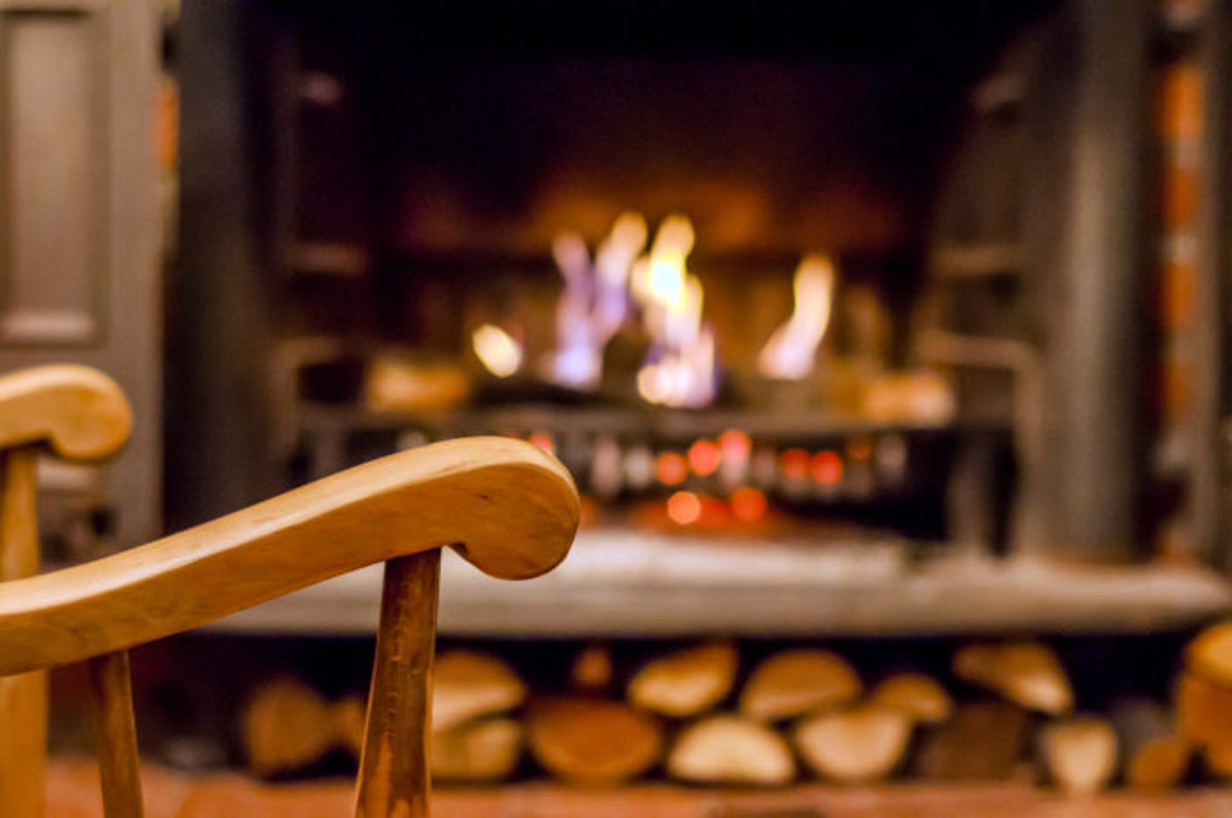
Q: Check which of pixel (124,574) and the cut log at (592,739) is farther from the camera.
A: That would be the cut log at (592,739).
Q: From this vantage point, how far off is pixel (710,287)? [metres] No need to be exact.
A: About 1.88 m.
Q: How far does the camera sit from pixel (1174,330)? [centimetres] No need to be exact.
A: 157 cm from the camera.
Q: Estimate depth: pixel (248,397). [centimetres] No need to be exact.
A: 157 cm or so.
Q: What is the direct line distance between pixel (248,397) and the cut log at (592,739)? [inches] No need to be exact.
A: The distance is about 18 in.
